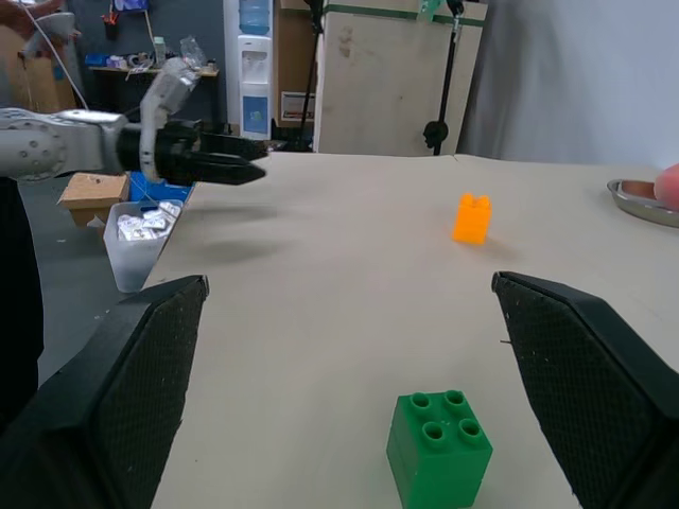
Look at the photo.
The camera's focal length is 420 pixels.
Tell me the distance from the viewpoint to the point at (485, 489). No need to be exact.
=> 19 cm.
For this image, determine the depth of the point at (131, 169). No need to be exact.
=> 41 cm.
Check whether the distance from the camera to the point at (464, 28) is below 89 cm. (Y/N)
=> N.
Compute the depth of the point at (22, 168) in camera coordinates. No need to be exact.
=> 37 cm.
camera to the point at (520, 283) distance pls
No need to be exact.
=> 9 cm.
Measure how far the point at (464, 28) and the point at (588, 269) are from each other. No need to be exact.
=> 111 cm.
